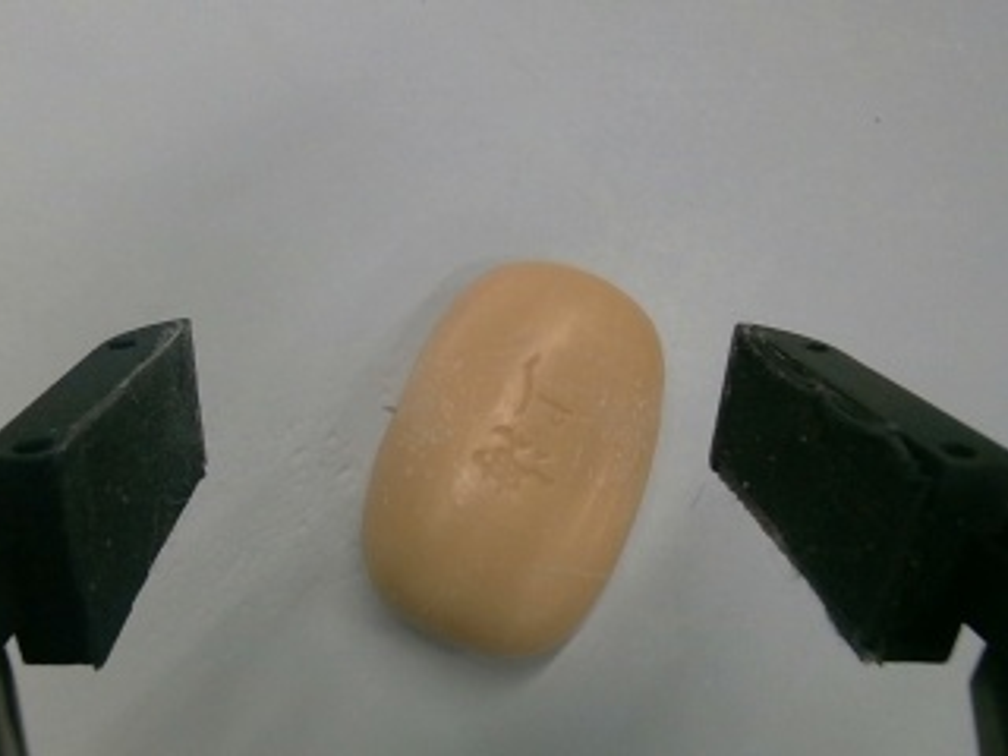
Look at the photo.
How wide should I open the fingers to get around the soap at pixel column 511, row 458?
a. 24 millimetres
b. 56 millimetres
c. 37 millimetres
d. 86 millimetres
b.

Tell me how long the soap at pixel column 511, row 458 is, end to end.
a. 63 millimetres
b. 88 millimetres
b.

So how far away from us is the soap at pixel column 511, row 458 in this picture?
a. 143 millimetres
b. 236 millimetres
a.

